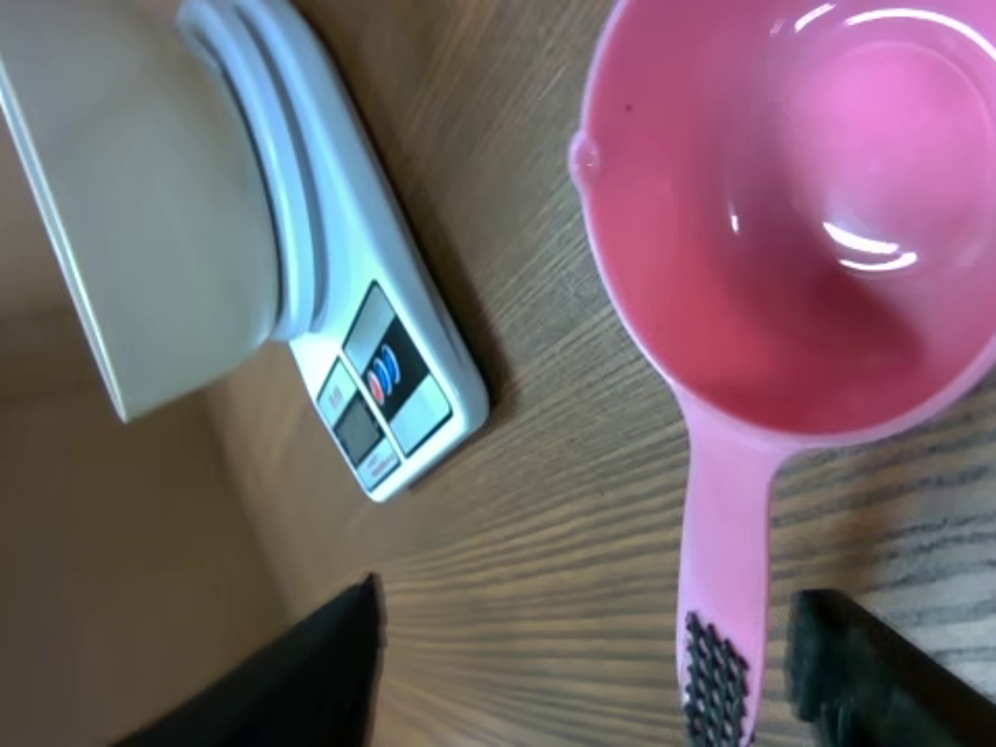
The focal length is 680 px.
measured depth of the scale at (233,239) = 23.5 cm
planar fingertip move to the scale = 12.9 cm left / 1.6 cm up
the pink scoop side relative to gripper (left/right) = right
jaw tips to the pink scoop forward along the approach axis = 4.2 cm
